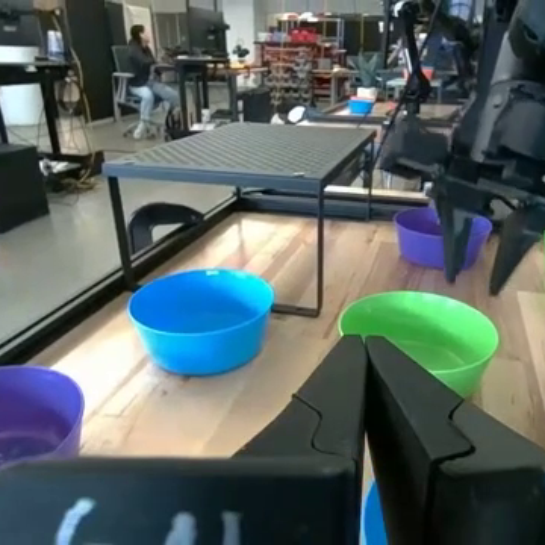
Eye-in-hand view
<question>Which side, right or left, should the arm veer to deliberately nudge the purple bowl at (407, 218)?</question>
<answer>right</answer>
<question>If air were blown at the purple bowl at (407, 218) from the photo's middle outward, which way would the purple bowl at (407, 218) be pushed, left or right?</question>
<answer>right</answer>
